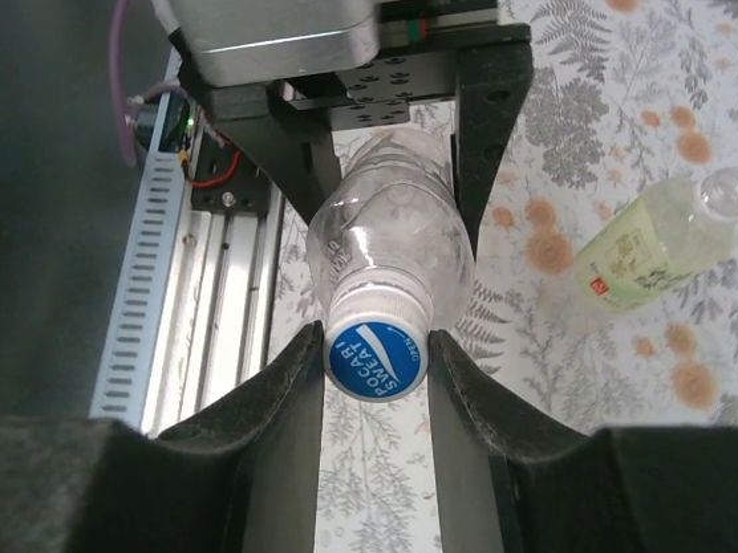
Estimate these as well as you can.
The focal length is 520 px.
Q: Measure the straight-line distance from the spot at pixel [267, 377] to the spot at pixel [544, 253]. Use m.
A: 0.434
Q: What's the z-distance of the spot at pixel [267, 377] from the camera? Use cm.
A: 10.7
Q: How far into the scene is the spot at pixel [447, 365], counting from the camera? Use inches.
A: 4.6
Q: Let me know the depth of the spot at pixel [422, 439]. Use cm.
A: 7.2
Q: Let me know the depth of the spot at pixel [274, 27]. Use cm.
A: 11.0
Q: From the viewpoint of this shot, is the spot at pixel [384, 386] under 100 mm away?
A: Nope
